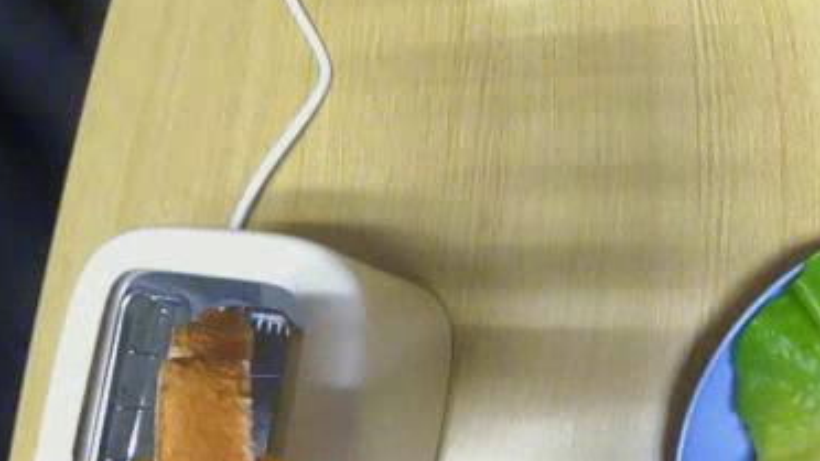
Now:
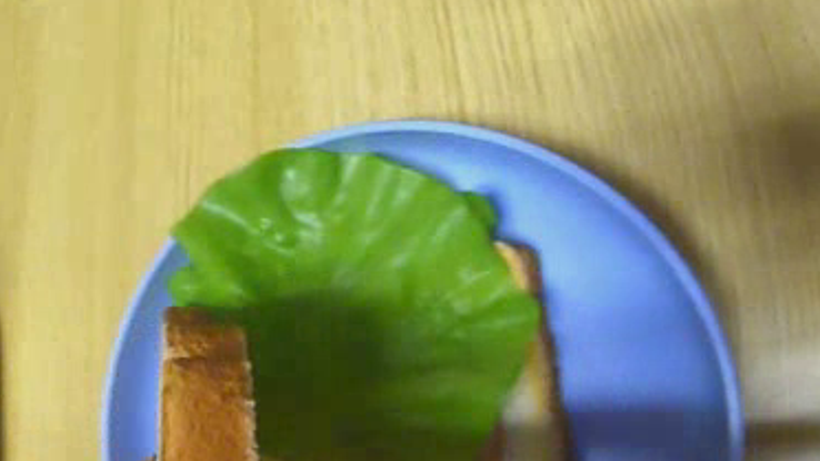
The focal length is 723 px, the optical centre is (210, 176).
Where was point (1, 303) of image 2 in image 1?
[458, 304]
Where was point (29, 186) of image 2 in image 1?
[507, 191]
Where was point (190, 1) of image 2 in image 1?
[716, 69]
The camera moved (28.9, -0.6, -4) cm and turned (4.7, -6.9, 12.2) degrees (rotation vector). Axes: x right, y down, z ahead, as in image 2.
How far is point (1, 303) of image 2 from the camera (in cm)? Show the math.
In image 1: (458, 304)
Lens distortion: too large to triangulate
Estimated depth ~ 36.1 cm
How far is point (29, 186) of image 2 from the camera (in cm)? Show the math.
In image 1: (507, 191)
Lens distortion: too large to triangulate
Estimated depth ~ 36.9 cm
